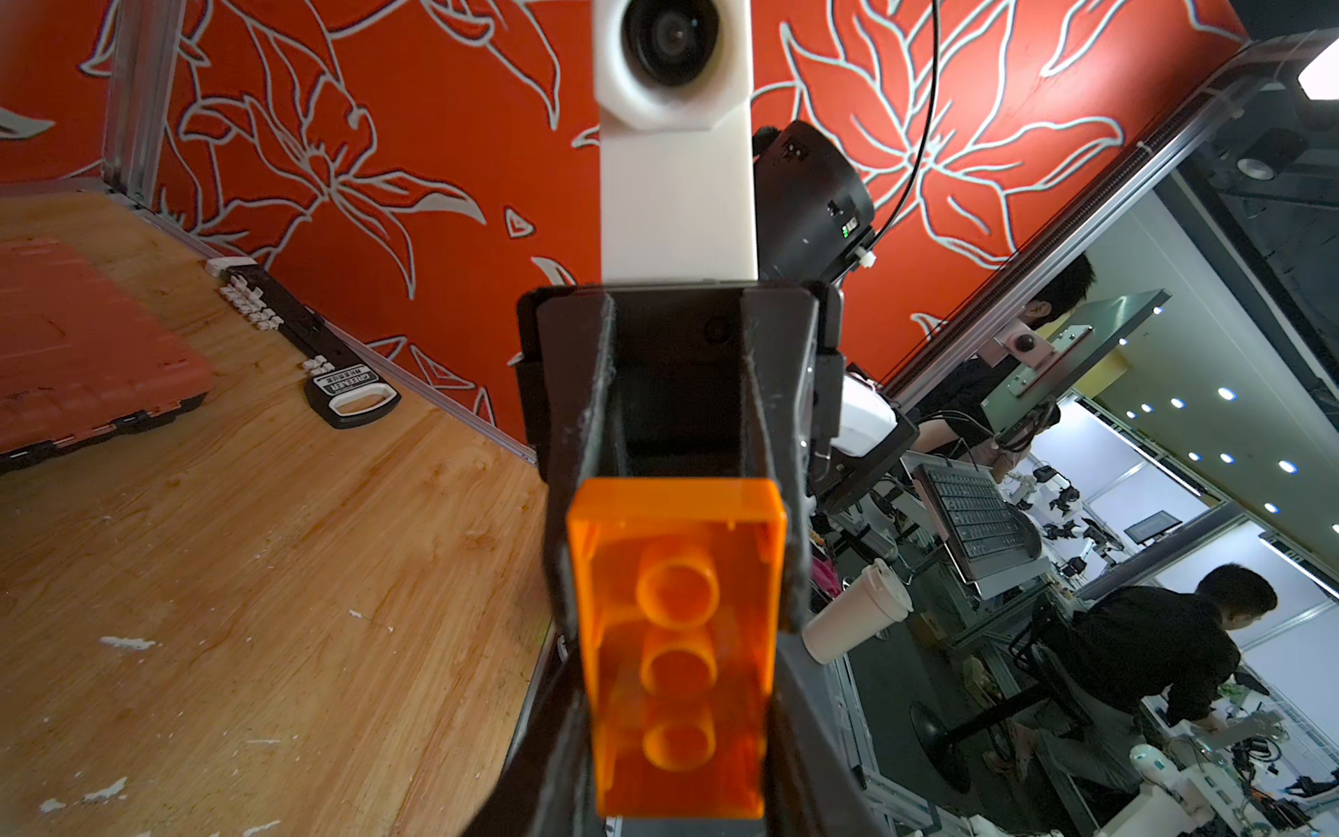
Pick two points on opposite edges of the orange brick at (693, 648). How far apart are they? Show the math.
Physical size ≈ 3.1 cm
Edge pixels: (580, 647), (774, 649)
Size in pixels = √((774 - 580)² + (649 - 647)²) = 194 px
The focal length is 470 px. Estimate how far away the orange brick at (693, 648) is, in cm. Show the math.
Depth = focal length × physical size / size in pixels = 470 × 3.1 / 194 = 7.5 cm
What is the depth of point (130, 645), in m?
0.337
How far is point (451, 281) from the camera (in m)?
0.688
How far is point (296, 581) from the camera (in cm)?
42.7
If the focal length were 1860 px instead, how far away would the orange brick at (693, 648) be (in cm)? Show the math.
Depth = focal length × physical size / size in pixels = 1860 × 3.1 / 194 = 29.7 cm
